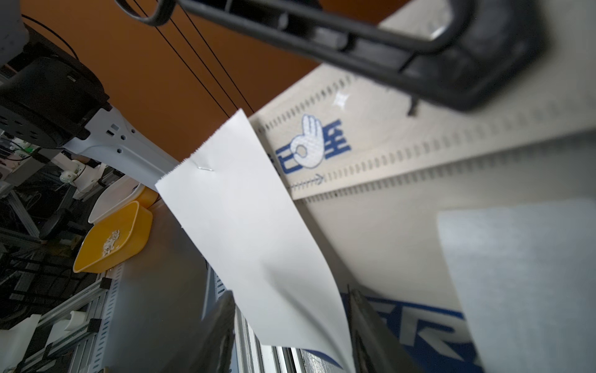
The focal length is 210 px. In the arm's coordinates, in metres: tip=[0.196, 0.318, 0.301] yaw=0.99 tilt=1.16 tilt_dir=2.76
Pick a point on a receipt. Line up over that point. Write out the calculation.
Receipt: pixel (252, 226)
Going straight down, the gripper lands at: (374, 338)
Gap right in the image ≈ -0.009 m
Gap up in the image ≈ 0.024 m
Image right, in the arm's axes = (cos(yaw), sin(yaw)) = (cos(0.99), sin(0.99)) = (0.549, 0.836)
Image up, in the arm's axes = (-sin(yaw), cos(yaw)) = (-0.836, 0.549)
Move = gap right × image right + gap up × image up = -0.009 × (0.549, 0.836) + 0.024 × (-0.836, 0.549) = (-0.025, 0.006) m
New position = tip + move = (0.196, 0.318) + (-0.025, 0.006) = (0.171, 0.324) m
Length of the move = √((-0.025)² + 0.006²) = 0.026 m
Lined up before moving (within 0.02 m)? 0.026 ≥ 0.02, so no
